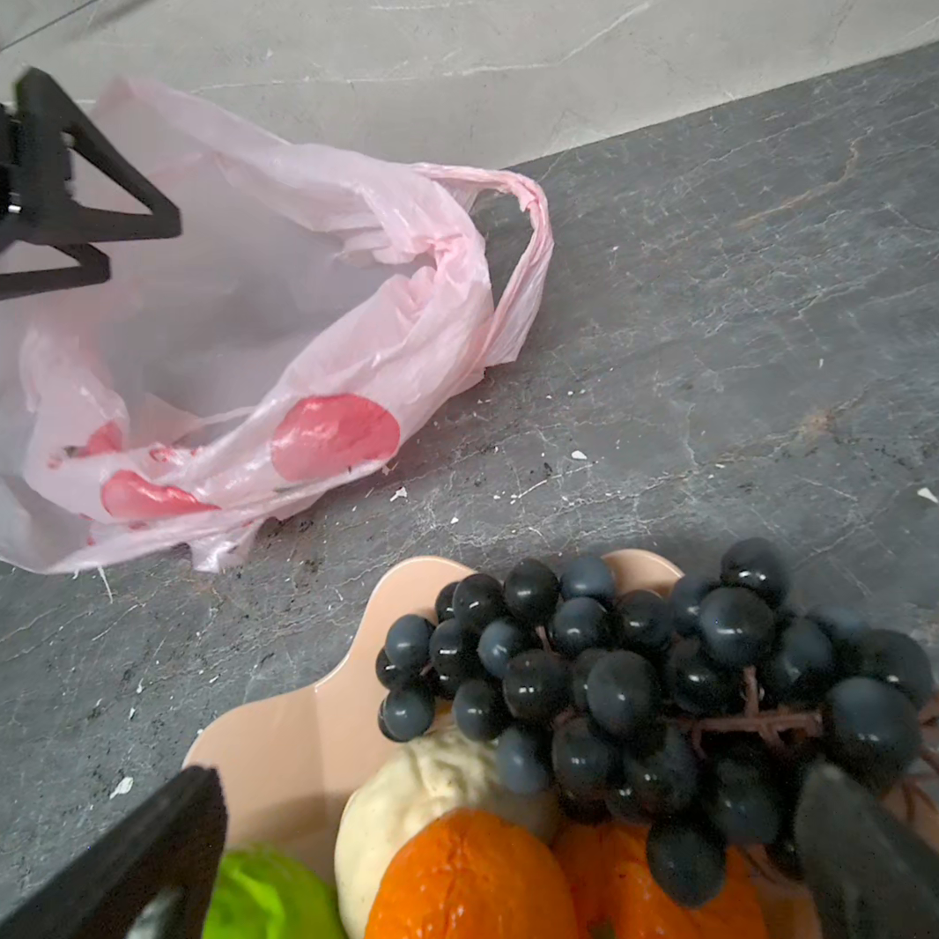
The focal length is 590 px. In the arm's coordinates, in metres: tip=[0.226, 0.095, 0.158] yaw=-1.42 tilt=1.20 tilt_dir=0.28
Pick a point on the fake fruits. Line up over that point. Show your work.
Fake fruits: pixel (619, 687)
Spot straight below the gripper: (612, 878)
Offset right in the image: about 0.014 m
Offset up in the image: about 0.030 m
Image right, in the arm's axes = (cos(yaw), sin(yaw)) = (cos(-1.42), sin(-1.42)) = (0.150, -0.989)
Image up, in the arm's axes = (-sin(yaw), cos(yaw)) = (0.989, 0.150)
Move = offset right * image right + offset up * image up = 0.014 * (0.150, -0.989) + 0.030 * (0.989, 0.150) = (0.032, -0.009) m
New position = tip + move = (0.226, 0.095) + (0.032, -0.009) = (0.258, 0.086) m
Length of the move = sqrt(0.032^2 + (-0.009)^2) = 0.033 m
Lined up before the move (within 0.02 m)? 0.033 >= 0.02, so no
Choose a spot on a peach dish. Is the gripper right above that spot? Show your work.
Peach dish: pixel (292, 731)
Spot straight below the gripper: (612, 878)
Offset right in the image: about -0.124 m
Offset up in the image: about 0.054 m
Image right, in the arm's axes = (cos(yaw), sin(yaw)) = (cos(-1.42), sin(-1.42)) = (0.150, -0.989)
Image up, in the arm's axes = (-sin(yaw), cos(yaw)) = (0.989, 0.150)
Move = offset right * image right + offset up * image up = -0.124 * (0.150, -0.989) + 0.054 * (0.989, 0.150) = (0.035, 0.131) m
New position = tip + move = (0.226, 0.095) + (0.035, 0.131) = (0.261, 0.226) m
Length of the move = sqrt(0.035^2 + 0.131^2) = 0.136 m
Lined up (within 0.02 m)? 0.136 >= 0.02, so no
